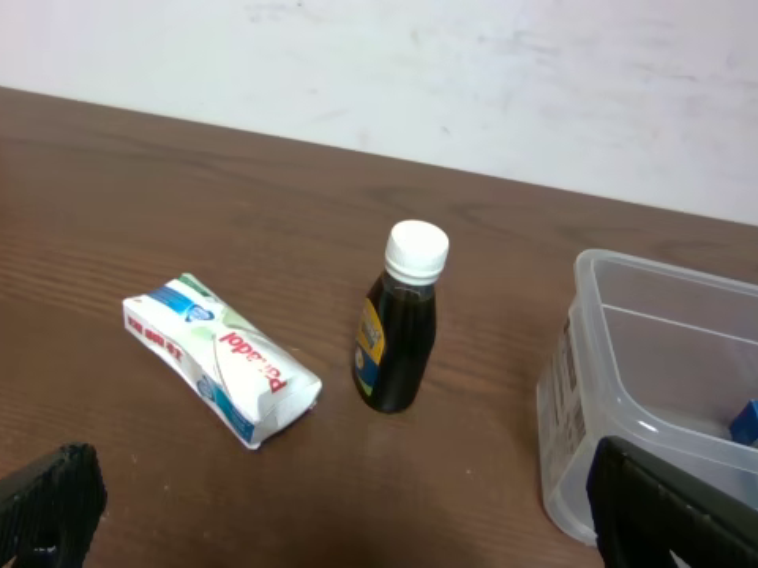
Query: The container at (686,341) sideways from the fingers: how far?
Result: Right 20.6 centimetres.
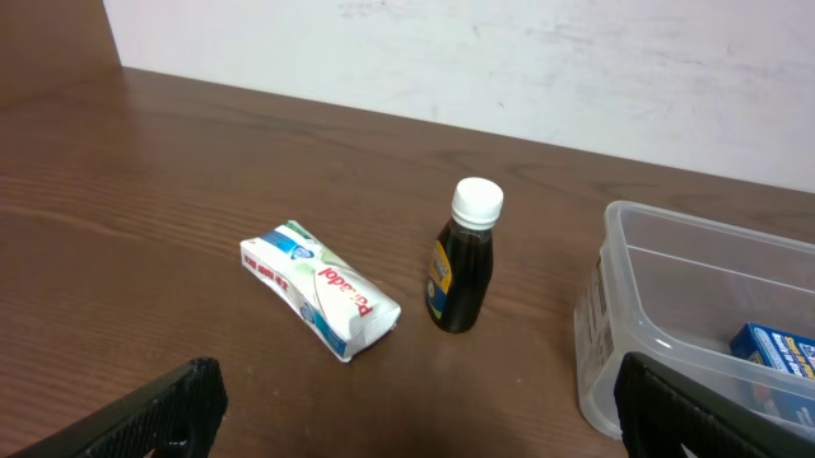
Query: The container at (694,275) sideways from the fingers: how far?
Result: Right 20.6 centimetres.
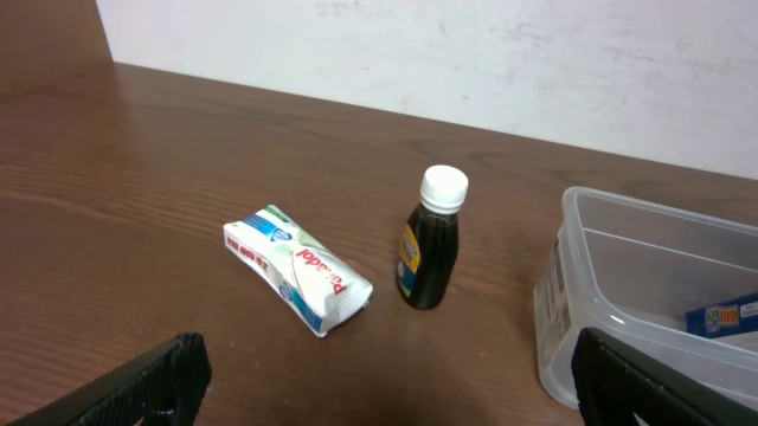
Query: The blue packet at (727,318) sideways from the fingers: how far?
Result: Right 25.5 centimetres.
